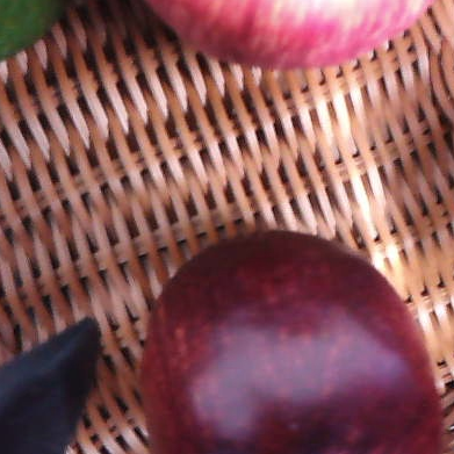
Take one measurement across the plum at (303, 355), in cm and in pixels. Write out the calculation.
Real size ~ 5.6 cm
Edge pixels: (143, 355), (427, 355)
Apparent size = 427 - 143 = 284 px
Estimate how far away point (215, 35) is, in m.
0.091
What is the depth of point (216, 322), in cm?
9.7
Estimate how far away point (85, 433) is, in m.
0.144
